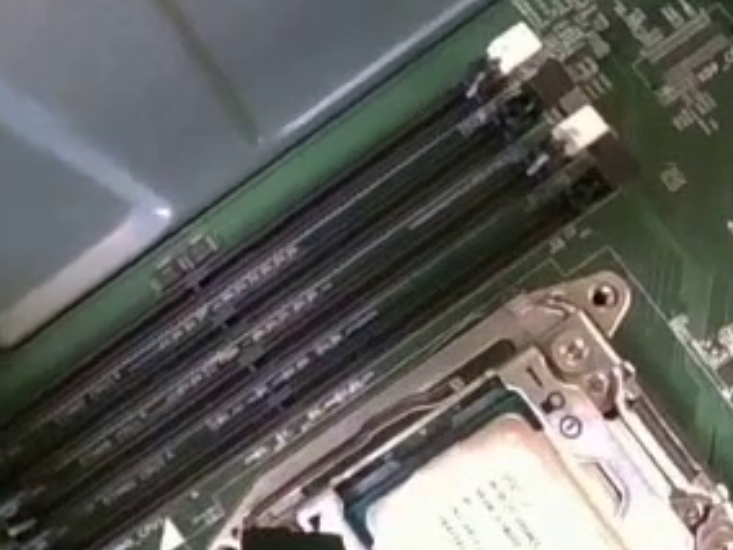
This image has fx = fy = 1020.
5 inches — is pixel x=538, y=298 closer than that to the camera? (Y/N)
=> N
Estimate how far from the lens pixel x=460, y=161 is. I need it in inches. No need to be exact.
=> 8 inches
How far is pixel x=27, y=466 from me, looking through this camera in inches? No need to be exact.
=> 8 inches
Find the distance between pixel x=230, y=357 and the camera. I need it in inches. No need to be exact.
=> 8 inches
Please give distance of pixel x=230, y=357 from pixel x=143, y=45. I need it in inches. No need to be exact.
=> 4 inches
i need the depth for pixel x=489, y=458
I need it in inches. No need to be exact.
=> 8 inches
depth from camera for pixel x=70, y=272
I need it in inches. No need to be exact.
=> 8 inches
